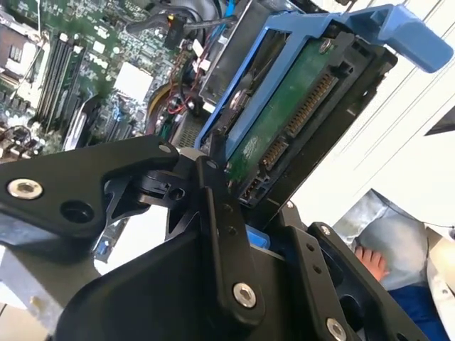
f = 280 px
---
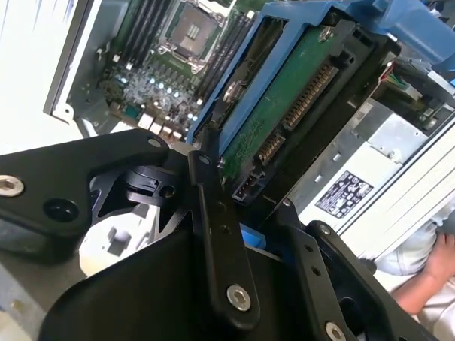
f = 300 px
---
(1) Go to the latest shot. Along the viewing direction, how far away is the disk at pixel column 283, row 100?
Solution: Around 4.5 inches.
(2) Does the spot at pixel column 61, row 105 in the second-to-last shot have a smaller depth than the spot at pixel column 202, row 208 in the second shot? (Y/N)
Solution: N.
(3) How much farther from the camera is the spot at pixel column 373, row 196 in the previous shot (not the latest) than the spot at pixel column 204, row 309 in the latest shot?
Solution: 27.5 inches.
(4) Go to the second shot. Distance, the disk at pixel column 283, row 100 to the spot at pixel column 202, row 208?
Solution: Around 2.1 inches.
